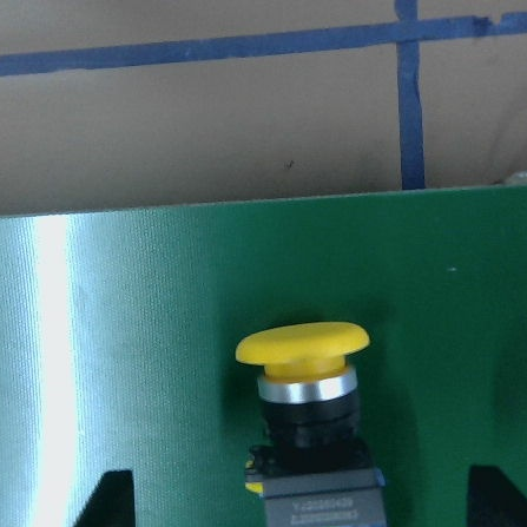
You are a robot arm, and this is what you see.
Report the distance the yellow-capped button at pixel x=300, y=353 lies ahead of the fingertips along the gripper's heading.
0.3 inches.

